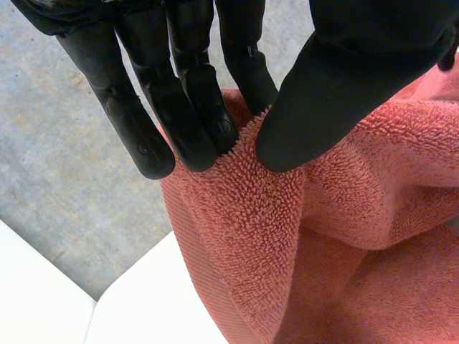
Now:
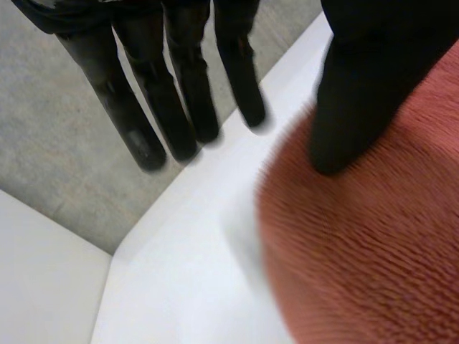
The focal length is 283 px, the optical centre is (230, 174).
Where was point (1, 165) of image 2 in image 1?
[23, 214]
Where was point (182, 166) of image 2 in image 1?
[168, 231]
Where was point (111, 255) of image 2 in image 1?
[96, 301]
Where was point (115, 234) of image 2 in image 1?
[102, 282]
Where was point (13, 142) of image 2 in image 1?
[38, 197]
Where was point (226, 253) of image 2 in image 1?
[194, 310]
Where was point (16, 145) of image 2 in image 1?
[39, 200]
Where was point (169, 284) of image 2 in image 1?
[149, 329]
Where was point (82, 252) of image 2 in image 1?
[74, 296]
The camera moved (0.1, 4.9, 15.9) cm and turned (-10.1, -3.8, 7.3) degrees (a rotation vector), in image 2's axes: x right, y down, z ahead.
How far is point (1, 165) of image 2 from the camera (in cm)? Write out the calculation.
Same point in image 1: (23, 214)
Lens distortion: small
Without the rotation = (23, 214) rotated by (10.1, 3.8, -7.3) degrees = (57, 187)
Disparity in x = 57 - 1 = 56 px
Pixels from centre = 57 - 230 = -173 px
Depth = (focal length * move right - pixels from centre * move ahead) / disparity = (283 * 0.1 - (-173) * 15.9) / 56 = (28.3 - (-2750.7)) / 56 = 2779 / 56 = 49.6 cm
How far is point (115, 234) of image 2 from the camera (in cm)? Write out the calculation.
Same point in image 1: (102, 282)
Lens distortion: small
Without the rotation = (102, 282) rotated by (10.1, 3.8, -7.3) degrees = (140, 239)
Disparity in x = 140 - 115 = 25 px
Pixels from centre = 140 - 230 = -90 px
Depth = (focal length * move right - pixels from centre * move ahead) / disparity = (283 * 0.1 - (-90) * 15.9) / 25 = (28.3 - (-1431)) / 25 = 1459.3 / 25 = 58.4 cm
